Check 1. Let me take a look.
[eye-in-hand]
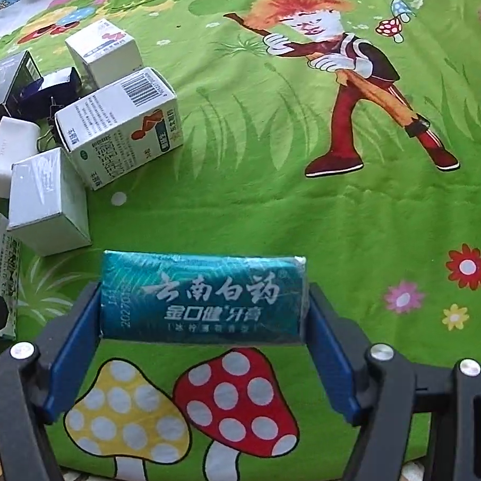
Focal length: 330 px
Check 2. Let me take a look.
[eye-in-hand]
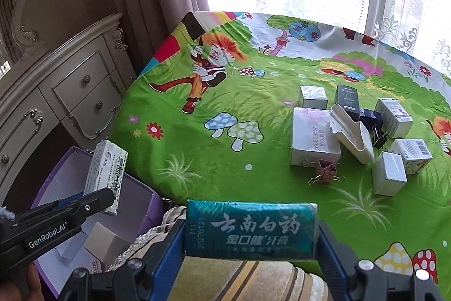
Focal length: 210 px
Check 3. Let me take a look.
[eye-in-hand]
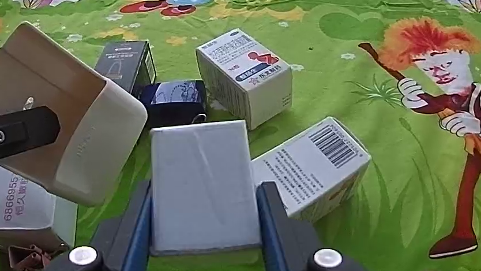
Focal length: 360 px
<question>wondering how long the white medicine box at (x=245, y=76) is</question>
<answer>80 mm</answer>
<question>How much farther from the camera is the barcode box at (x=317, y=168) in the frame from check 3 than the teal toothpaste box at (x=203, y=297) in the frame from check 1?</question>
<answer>85 mm</answer>
